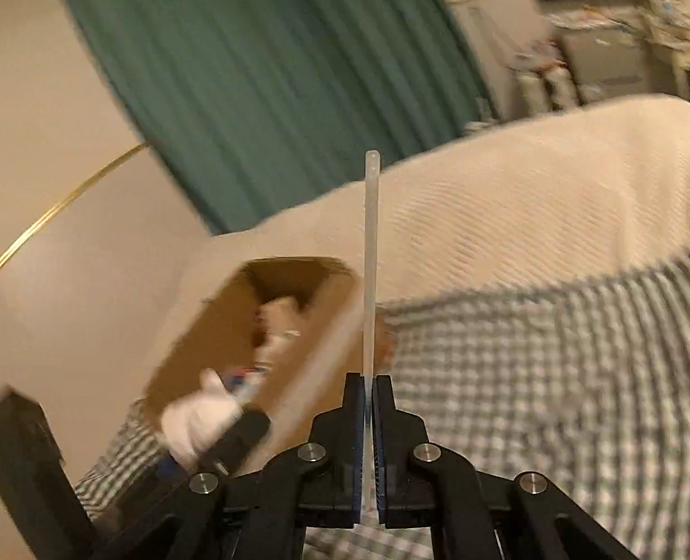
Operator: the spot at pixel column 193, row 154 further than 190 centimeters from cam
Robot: No.
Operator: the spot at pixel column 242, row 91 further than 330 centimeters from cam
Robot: No.
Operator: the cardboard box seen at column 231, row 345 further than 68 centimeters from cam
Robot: No.
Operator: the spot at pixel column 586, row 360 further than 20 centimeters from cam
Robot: Yes.
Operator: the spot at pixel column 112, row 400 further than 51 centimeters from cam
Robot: Yes.
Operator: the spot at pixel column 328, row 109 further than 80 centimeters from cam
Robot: Yes.
